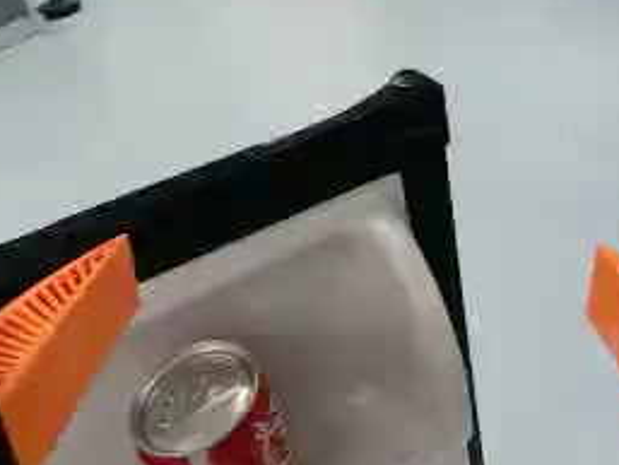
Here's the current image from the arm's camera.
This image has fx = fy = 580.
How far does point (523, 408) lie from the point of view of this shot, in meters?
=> around 1.015 meters
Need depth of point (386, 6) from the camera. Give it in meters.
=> around 2.856 meters
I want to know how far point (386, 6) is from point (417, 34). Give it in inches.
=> around 20.4 inches
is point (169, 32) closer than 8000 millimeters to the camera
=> yes
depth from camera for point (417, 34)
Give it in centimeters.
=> around 244.5 centimeters
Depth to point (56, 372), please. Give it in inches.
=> around 5.8 inches
